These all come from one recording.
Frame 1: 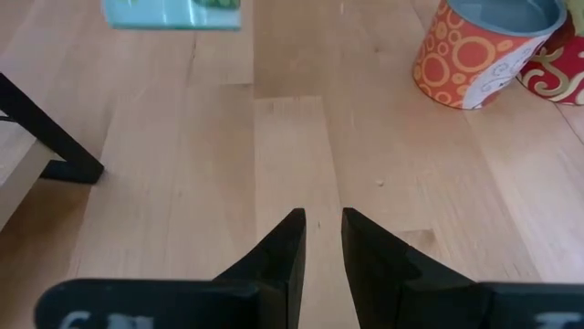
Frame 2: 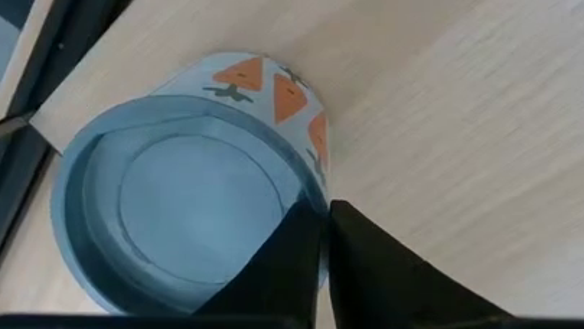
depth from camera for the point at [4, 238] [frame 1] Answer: Around 15 cm
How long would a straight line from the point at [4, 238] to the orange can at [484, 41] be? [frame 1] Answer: Around 27 cm
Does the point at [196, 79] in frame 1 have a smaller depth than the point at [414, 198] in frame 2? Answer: No
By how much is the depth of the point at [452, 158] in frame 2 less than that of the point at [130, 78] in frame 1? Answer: 6 cm
